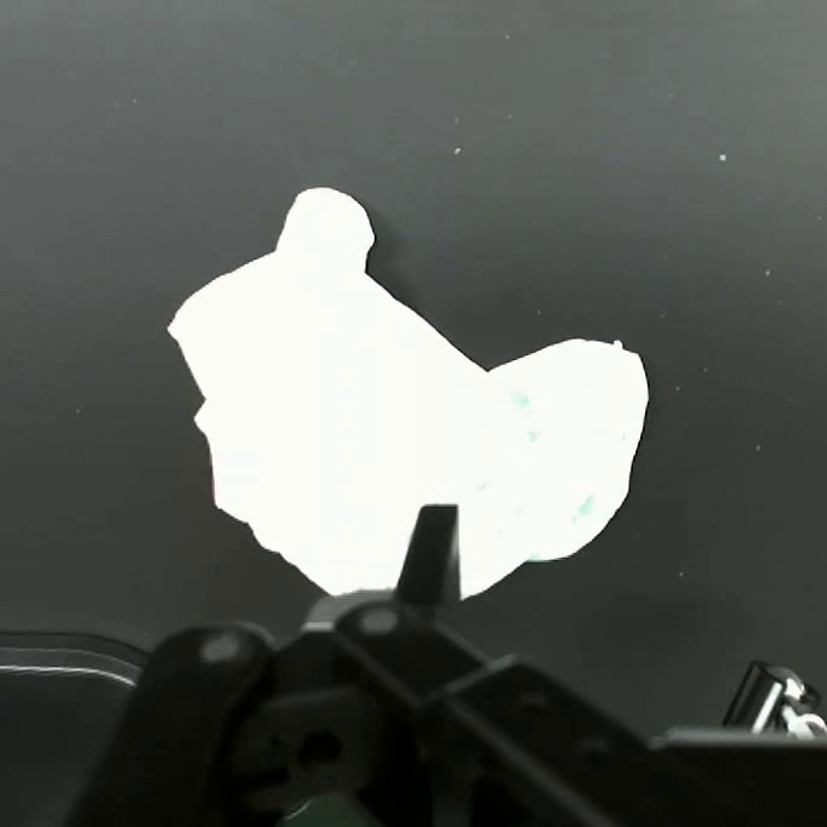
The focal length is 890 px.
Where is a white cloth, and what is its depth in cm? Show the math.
Location: (375, 414)
Edges: (179, 309), (596, 534)
Size in pixels = sqrt((596 - 179)^2 + (534 - 309)^2) = 474 px
Real size ≈ 24.4 cm
Distance = focal length * real size / size in pixels = 890 * 24.4 / 474 = 45.8 cm
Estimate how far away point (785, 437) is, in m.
0.472
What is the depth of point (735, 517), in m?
0.495
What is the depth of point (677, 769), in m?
0.080
